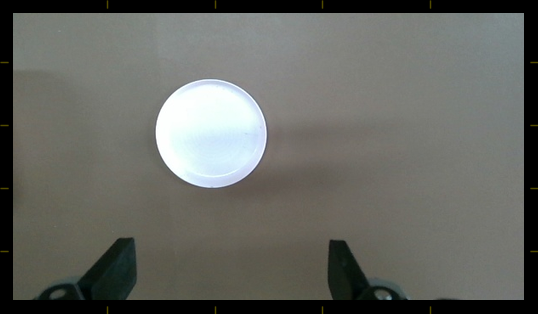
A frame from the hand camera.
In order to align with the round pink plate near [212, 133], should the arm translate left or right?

left

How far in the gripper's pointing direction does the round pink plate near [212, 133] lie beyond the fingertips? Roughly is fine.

roughly 40 cm

